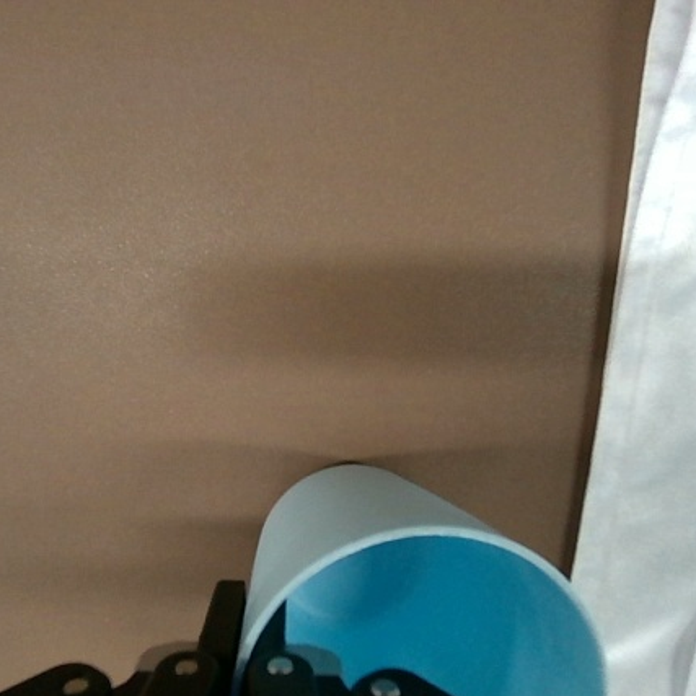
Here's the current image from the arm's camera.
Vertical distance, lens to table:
194 mm
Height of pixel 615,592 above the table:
0 mm
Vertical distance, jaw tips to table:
42 mm
